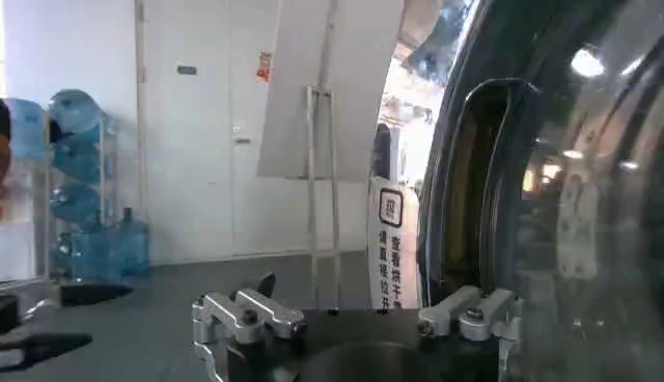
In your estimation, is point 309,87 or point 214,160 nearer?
point 309,87

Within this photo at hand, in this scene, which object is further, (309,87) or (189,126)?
(189,126)

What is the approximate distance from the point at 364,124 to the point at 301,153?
0.317 m

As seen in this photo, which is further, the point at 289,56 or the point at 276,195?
the point at 276,195

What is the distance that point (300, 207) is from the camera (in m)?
3.437

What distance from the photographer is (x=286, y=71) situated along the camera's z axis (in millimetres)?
1341

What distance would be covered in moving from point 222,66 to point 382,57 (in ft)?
6.676

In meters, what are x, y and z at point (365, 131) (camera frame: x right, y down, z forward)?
(0.132, -0.296, 1.535)

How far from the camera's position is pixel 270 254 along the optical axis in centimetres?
331.6

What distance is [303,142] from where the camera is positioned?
143.4 centimetres

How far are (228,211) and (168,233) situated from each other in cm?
53.2

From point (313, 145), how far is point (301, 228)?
2109 millimetres

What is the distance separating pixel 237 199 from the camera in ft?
10.431

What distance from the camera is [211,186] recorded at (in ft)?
10.065

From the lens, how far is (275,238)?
3.341m

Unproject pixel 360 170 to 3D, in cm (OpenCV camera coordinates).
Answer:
(11.1, -12.3, 157.4)

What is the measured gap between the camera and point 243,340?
133mm

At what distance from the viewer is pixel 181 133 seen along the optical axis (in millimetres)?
2932

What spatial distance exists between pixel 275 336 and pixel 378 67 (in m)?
1.488

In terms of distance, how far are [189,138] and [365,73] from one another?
2.048 m

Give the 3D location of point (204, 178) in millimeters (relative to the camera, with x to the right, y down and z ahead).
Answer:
(-1164, -174, 3041)
